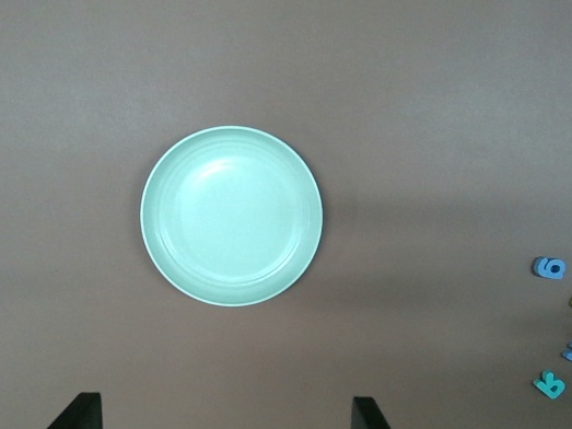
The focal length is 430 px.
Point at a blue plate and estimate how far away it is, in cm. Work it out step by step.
Pixel: (231, 210)
Edges: (141, 206), (320, 226)
Size in pixels = sqrt((320 - 141)**2 + (226 - 206)**2) = 180 px
Actual size ~ 19.8 cm
Depth = focal length * actual size / size in pixels = 430 * 19.8 / 180 = 47.3 cm
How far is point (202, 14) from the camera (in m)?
0.439
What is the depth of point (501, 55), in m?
0.452
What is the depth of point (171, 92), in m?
0.457
